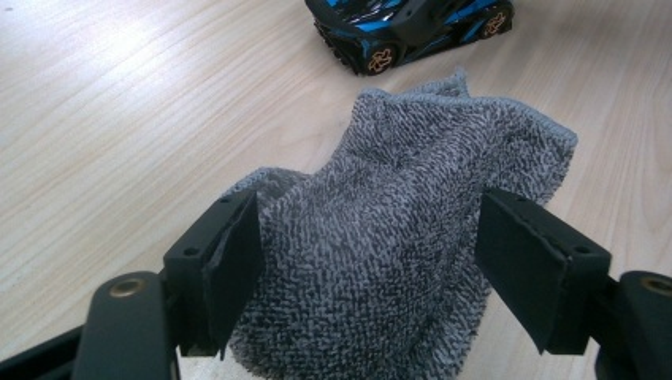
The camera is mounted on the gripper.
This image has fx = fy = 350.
Q: Quick one: depth of the spot at pixel column 363, row 301?
A. 0.090 m
B. 0.138 m
A: A. 0.090 m
Q: Quick one: depth of the spot at pixel column 555, row 252?
A. 0.032 m
B. 0.068 m
C. 0.147 m
A: B. 0.068 m
Q: Quick one: depth of the spot at pixel column 343, row 361?
A. 0.028 m
B. 0.016 m
C. 0.050 m
D. 0.087 m
A: D. 0.087 m
Q: Quick one: depth of the spot at pixel column 523, row 18?
A. 0.048 m
B. 0.084 m
C. 0.147 m
D. 0.256 m
A: D. 0.256 m
Q: Quick one: depth of the spot at pixel column 531, row 81?
A. 0.469 m
B. 0.323 m
C. 0.222 m
D. 0.153 m
A: C. 0.222 m
